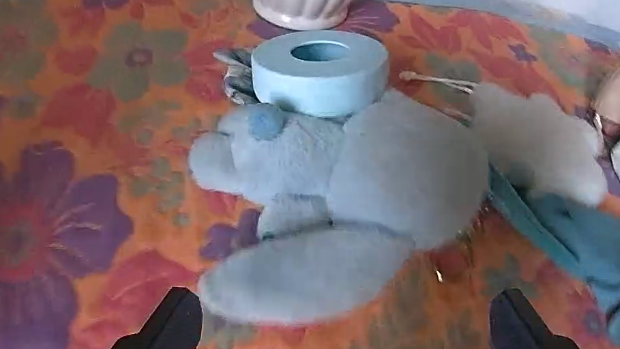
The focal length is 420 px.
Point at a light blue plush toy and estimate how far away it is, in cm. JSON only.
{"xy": [340, 195], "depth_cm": 16.1}
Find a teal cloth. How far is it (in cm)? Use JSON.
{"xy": [605, 250], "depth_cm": 19.2}
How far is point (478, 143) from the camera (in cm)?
16.7
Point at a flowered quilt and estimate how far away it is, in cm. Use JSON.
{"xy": [5, 201], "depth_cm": 15.5}
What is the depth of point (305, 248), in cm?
15.2
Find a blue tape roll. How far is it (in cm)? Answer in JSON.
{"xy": [320, 70], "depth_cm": 17.9}
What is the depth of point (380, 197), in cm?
15.4
